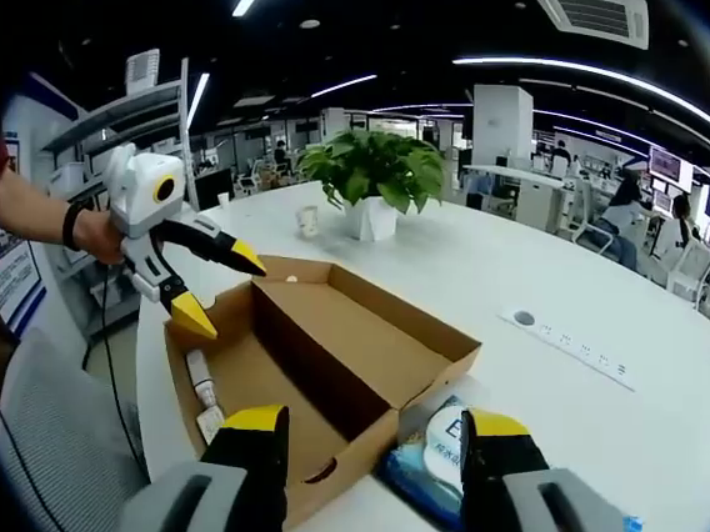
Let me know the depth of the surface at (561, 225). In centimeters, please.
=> 241.4
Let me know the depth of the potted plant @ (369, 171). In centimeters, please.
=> 59.3
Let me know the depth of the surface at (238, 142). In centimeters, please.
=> 558.6
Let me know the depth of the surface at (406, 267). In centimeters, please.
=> 56.9
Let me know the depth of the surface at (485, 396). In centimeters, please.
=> 26.4
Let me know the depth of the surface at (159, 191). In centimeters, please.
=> 18.7
